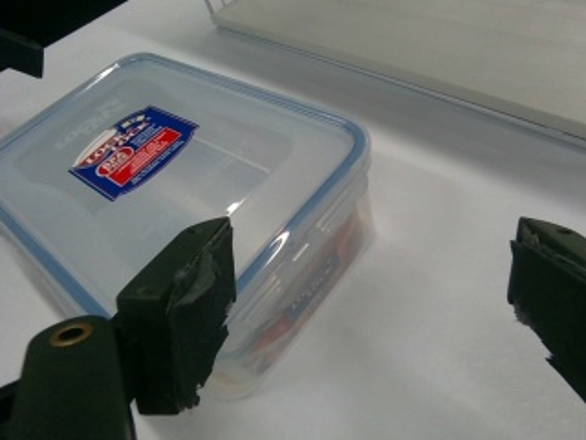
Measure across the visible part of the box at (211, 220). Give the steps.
Real size ~ 18.2 cm
Endpoints: (19, 128), (337, 280)
Size in the image = sqrt((337 - 19)**2 + (280 - 128)**2) = 352 px
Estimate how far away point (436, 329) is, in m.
0.183
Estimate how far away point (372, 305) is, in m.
0.195
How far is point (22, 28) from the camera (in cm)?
52.0
